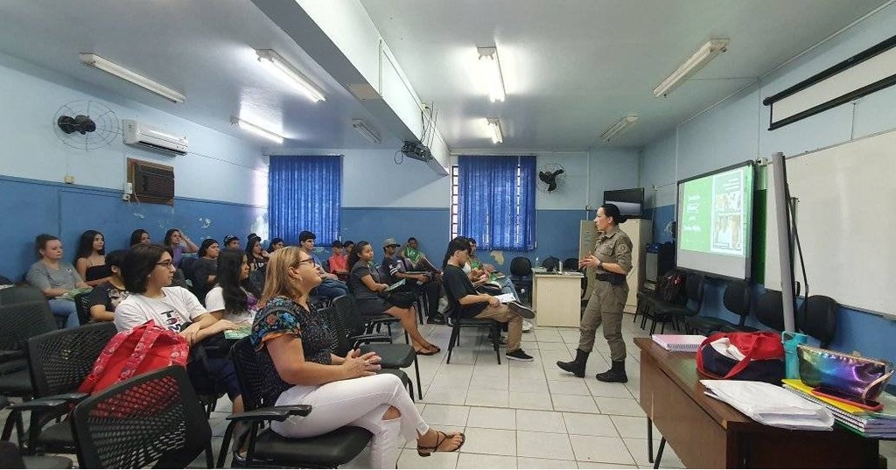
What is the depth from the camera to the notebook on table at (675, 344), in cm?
213.7
